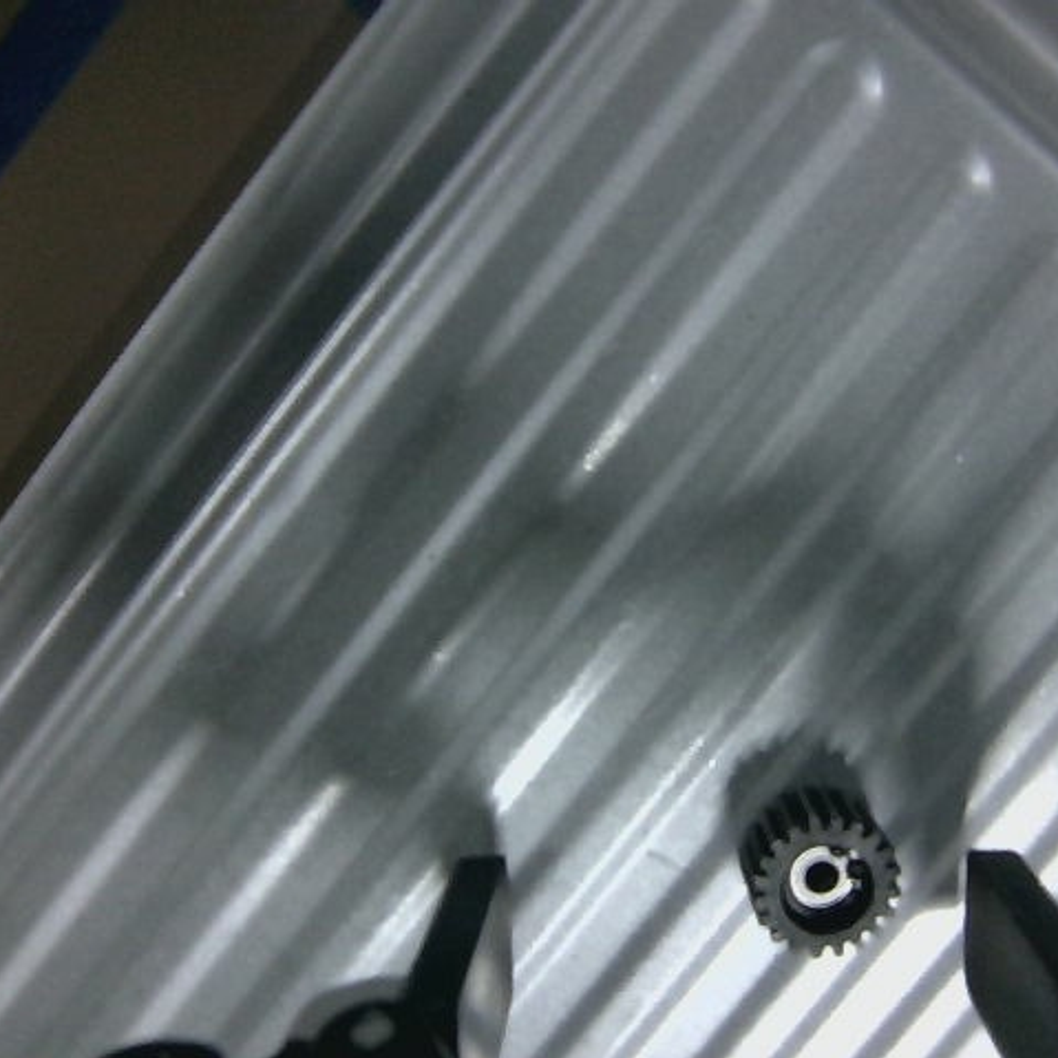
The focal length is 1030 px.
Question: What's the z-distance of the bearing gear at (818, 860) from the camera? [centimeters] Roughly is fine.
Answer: 15 centimeters

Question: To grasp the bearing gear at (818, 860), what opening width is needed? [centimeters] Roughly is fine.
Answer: 2 centimeters

